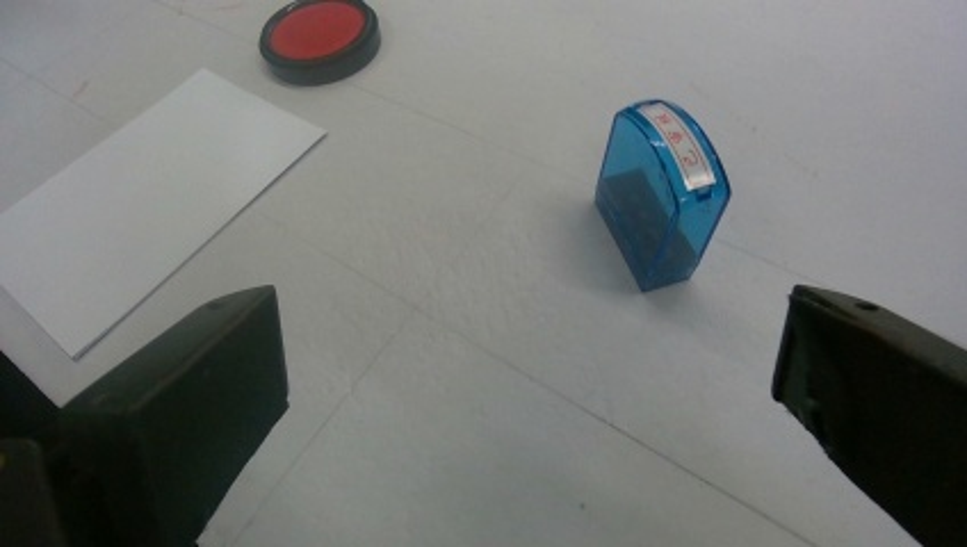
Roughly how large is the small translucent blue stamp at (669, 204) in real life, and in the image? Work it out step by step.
True size ≈ 6.0 cm
Opposite edges: (620, 112), (699, 259)
Size in pixels = sqrt((699 - 620)^2 + (259 - 112)^2) = 167 px
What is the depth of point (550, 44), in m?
0.279
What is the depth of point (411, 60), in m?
0.282
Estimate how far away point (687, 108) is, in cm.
24.6
